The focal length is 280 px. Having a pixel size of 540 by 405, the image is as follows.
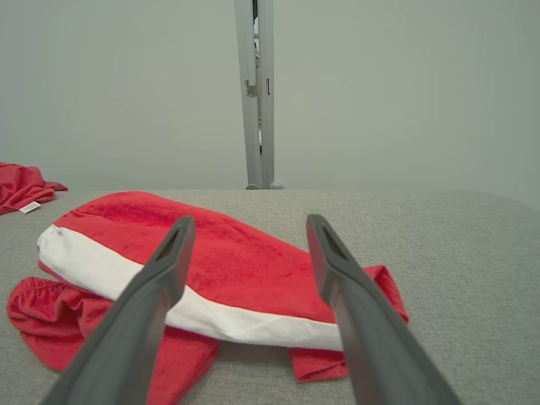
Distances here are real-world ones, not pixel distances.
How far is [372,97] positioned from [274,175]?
0.965ft

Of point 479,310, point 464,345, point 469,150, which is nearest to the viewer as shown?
point 464,345

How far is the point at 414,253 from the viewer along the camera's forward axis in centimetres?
30.8

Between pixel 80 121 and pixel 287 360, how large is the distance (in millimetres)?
797

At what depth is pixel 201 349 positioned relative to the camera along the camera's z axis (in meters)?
0.184

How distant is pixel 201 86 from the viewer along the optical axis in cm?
64.6

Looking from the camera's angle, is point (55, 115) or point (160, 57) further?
point (55, 115)

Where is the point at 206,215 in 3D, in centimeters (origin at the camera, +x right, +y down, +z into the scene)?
(-5.7, 1.2, 24.3)

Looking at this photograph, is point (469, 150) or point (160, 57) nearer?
point (160, 57)

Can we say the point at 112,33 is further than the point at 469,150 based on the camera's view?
No

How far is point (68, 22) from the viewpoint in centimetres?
58.4

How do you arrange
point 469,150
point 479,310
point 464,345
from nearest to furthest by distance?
point 464,345 < point 479,310 < point 469,150

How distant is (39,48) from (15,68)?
0.102 meters

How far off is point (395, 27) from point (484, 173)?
1.336 ft

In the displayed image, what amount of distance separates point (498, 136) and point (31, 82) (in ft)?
3.783

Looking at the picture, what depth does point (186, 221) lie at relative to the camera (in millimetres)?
101

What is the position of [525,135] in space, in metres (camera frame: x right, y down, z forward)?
(0.570, -0.150, 0.661)

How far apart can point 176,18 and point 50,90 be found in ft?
1.300

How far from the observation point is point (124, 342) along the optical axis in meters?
0.059

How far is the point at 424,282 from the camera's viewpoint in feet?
0.891

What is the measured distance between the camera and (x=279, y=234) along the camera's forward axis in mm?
331

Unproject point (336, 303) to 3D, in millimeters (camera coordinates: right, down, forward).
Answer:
(19, 29, 82)

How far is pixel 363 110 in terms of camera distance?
66.2 centimetres
